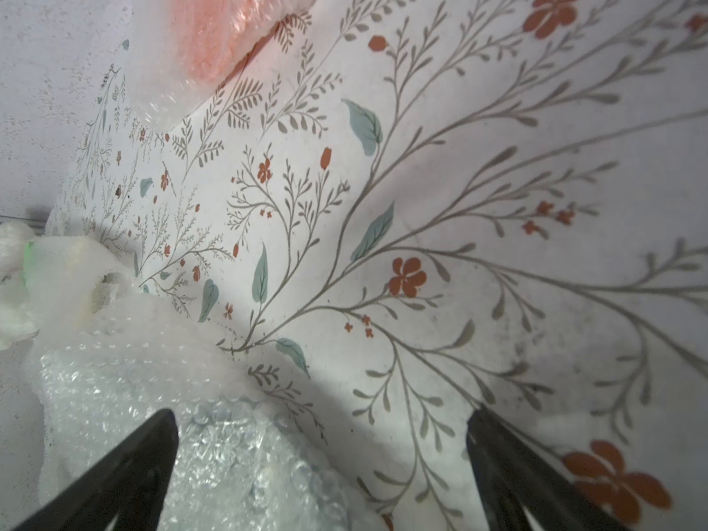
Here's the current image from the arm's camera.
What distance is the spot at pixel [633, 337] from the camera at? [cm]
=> about 8.7 cm
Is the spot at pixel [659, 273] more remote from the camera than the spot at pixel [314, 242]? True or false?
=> false
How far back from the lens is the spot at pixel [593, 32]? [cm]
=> about 9.3 cm
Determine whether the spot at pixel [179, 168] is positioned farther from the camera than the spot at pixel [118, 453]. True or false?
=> true
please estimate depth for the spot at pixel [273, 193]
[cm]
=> about 16.8 cm
